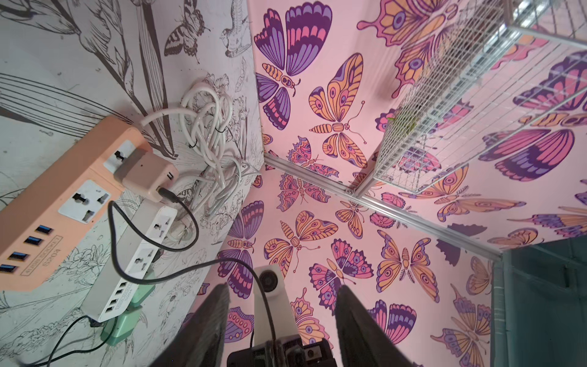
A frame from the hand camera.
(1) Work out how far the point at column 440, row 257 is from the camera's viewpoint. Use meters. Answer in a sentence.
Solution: The estimated depth of the point at column 440, row 257 from the camera is 0.758 meters.
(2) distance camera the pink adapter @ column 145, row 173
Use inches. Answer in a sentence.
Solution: In camera coordinates, the pink adapter @ column 145, row 173 has a depth of 8.5 inches.
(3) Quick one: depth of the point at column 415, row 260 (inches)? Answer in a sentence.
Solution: Looking through the camera, the point at column 415, row 260 is about 29.5 inches away.
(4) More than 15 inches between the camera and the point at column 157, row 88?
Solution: nope
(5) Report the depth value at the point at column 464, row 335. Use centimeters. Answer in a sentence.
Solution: From the viewpoint of this photo, the point at column 464, row 335 is 66.7 centimeters away.
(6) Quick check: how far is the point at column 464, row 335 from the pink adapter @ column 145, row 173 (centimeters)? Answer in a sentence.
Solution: A string stretched from the point at column 464, row 335 to the pink adapter @ column 145, row 173 would measure 98.4 centimeters.
